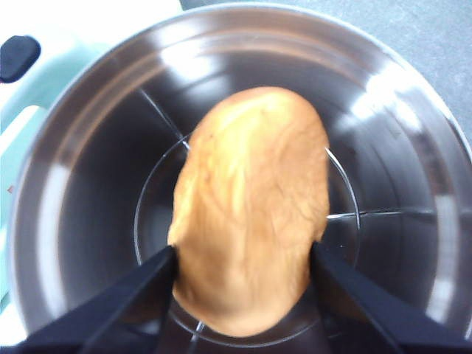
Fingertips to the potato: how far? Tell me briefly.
About 2.9 cm straight-line.
